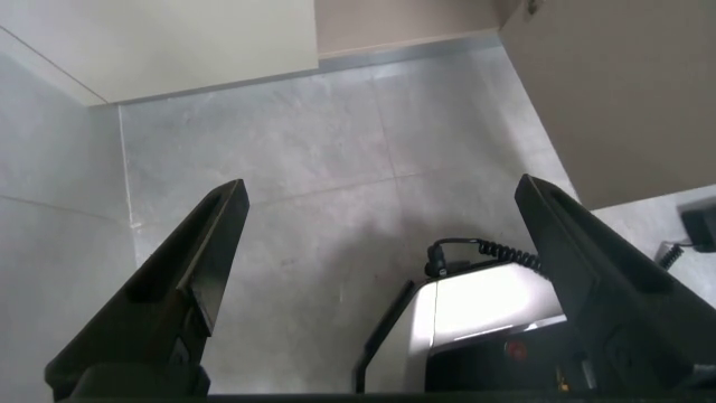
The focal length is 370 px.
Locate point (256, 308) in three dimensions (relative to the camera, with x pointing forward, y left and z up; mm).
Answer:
(712, 189, -200)

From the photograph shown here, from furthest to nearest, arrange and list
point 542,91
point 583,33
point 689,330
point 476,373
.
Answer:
point 542,91
point 583,33
point 476,373
point 689,330

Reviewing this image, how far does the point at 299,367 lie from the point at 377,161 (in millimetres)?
444

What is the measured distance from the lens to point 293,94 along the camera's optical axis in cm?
78.7

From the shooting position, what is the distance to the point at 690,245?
2.506 ft

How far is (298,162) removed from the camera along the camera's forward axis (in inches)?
30.53

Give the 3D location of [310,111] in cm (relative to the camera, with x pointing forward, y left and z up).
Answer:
(78.8, 9.3, 20.3)

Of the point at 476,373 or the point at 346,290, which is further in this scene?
the point at 346,290

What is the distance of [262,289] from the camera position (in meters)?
0.720

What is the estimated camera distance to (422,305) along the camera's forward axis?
487 millimetres

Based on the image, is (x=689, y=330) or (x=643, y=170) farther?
(x=643, y=170)

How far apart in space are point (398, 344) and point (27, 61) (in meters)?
0.655

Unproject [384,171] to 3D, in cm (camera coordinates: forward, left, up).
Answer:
(78.3, -6.6, 7.3)

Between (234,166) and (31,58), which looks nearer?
(31,58)

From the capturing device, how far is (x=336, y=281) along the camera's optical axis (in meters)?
0.730

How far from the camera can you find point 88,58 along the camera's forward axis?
1.733ft

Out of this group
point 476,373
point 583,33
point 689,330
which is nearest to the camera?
point 689,330

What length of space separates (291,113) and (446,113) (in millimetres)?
345

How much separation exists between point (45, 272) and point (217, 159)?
0.354m

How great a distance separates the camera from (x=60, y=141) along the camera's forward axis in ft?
1.885

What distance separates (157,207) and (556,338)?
735 millimetres

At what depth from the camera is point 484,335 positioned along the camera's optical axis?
49.1cm

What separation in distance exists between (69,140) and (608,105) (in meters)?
0.863
